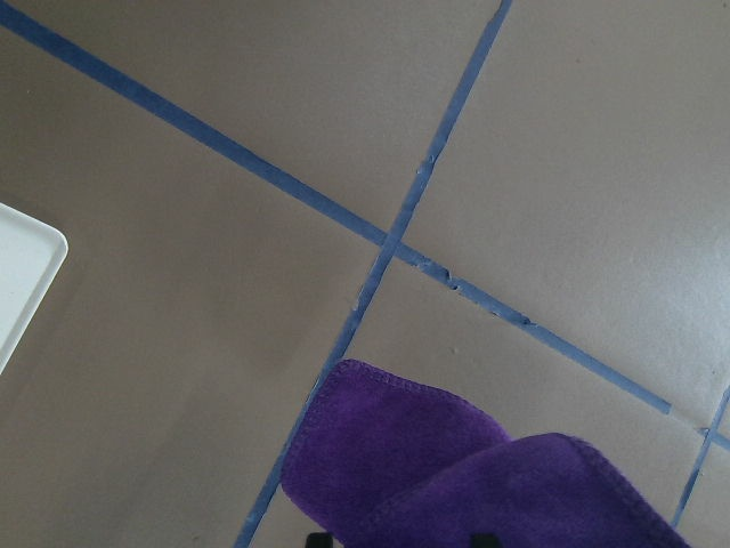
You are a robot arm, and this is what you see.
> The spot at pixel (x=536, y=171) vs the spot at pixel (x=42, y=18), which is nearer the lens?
The spot at pixel (x=42, y=18).
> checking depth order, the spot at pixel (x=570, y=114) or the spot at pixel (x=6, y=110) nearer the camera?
The spot at pixel (x=6, y=110).
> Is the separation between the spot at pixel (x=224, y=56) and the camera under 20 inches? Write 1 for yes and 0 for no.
1
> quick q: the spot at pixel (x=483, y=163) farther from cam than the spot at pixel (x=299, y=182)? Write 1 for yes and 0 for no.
1
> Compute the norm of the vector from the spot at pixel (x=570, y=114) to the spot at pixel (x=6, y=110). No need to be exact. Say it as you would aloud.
Fourteen inches.
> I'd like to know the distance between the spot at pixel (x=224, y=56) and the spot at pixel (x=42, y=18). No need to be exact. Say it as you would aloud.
Three inches.
